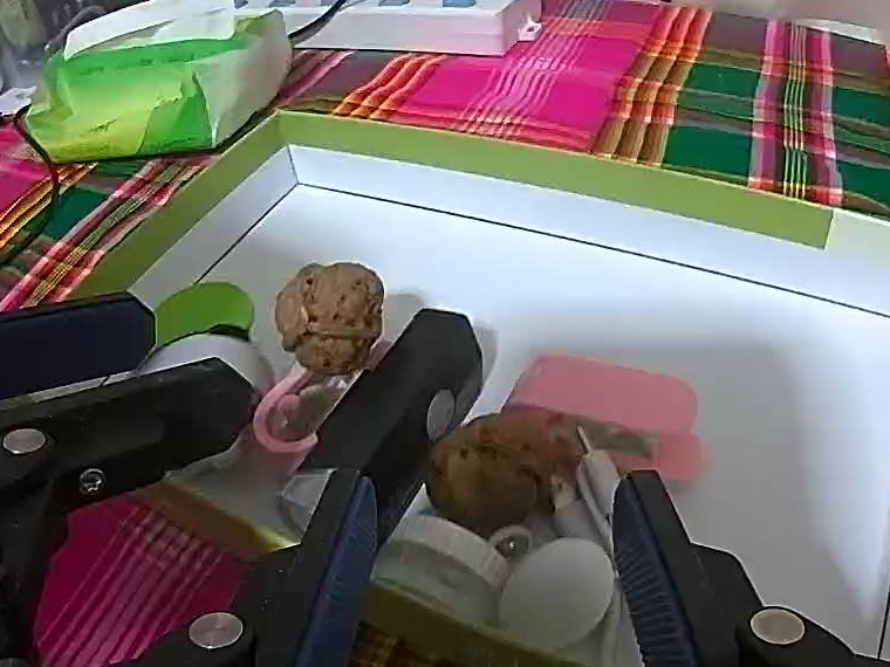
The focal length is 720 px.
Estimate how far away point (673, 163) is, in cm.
28.8
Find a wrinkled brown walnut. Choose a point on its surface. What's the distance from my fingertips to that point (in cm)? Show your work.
Where the fingertips would meet: at (494, 508), depth ≈ 12.9 cm
Wrinkled brown walnut: at (492, 466), depth ≈ 15.5 cm
Forward = object depth − fingertip depth = 15.5 − 12.9 = 2.6 cm
Right of the fingertips ≈ 0.0 cm
Down from the fingertips ≈ -0.2 cm
Distance = √(forward² + right² + down²) = √(2.6² + 0.0² + (-0.2)²) = 2.6 cm
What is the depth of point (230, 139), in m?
0.33
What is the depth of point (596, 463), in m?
0.16
